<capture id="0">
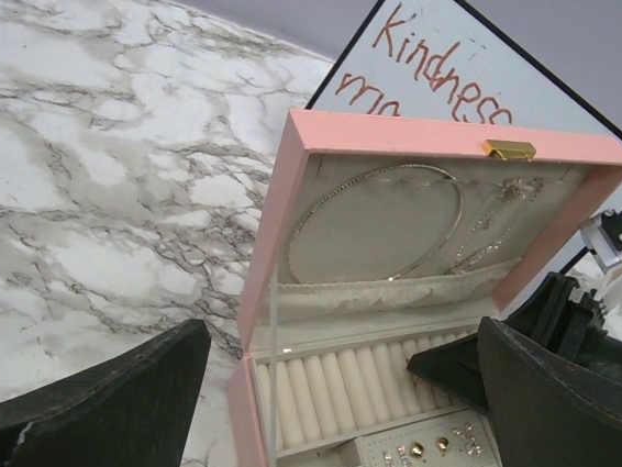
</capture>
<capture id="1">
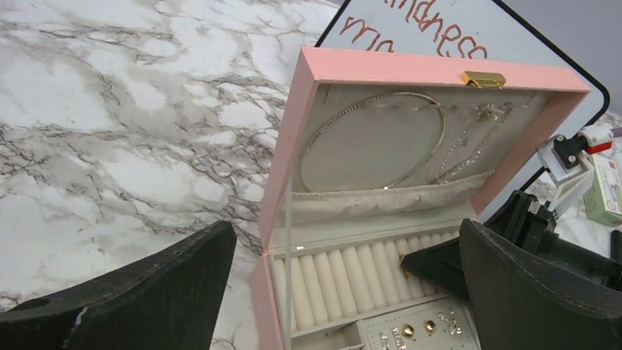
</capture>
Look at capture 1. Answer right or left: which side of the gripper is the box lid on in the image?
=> Right.
